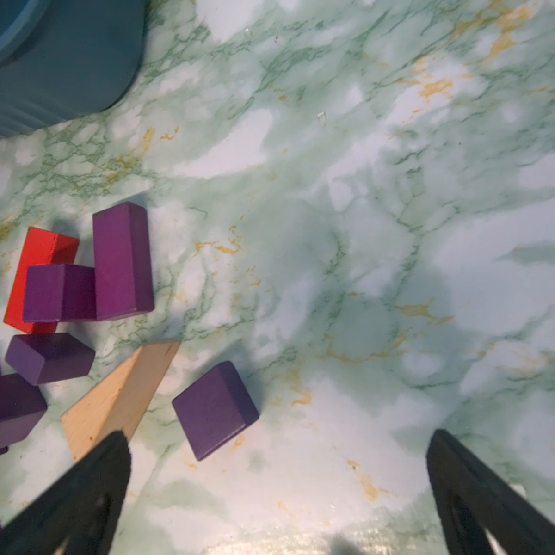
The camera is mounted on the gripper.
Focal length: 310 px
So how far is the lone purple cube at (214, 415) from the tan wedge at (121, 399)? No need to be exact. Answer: Approx. 45 mm.
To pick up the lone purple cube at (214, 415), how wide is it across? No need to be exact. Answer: Approx. 34 mm.
